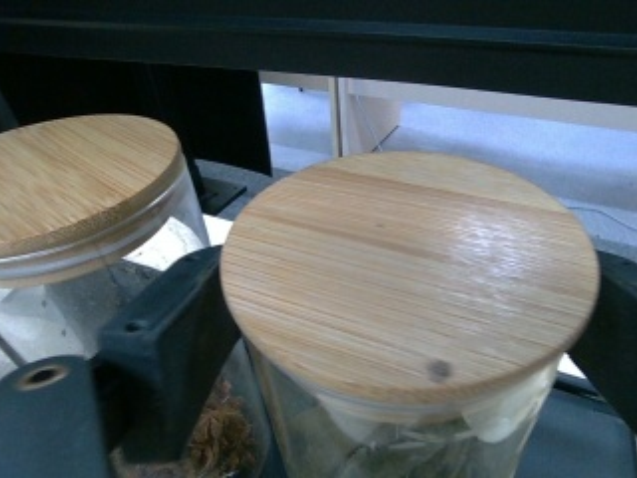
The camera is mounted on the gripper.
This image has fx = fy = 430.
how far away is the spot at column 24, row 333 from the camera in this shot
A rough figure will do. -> Roughly 0.12 metres.
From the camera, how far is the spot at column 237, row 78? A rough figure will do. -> Roughly 1.20 metres.
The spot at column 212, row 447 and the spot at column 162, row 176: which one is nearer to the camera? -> The spot at column 162, row 176.
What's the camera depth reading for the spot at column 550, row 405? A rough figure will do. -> Roughly 0.21 metres.
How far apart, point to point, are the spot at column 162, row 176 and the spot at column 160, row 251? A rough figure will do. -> Roughly 0.02 metres.
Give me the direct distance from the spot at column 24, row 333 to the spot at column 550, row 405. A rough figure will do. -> Roughly 0.22 metres.
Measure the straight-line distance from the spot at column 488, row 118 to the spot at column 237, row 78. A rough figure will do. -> Roughly 1.38 metres.
